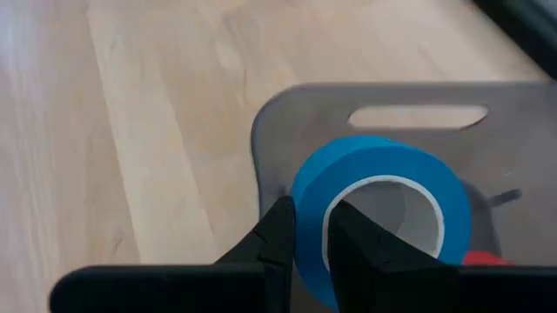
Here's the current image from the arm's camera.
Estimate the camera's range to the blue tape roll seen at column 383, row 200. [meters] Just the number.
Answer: 0.110
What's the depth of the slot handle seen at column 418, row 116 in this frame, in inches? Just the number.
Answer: 7.7
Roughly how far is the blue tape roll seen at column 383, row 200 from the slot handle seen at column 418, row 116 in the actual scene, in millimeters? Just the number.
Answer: 112
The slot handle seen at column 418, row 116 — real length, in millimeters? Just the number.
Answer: 92
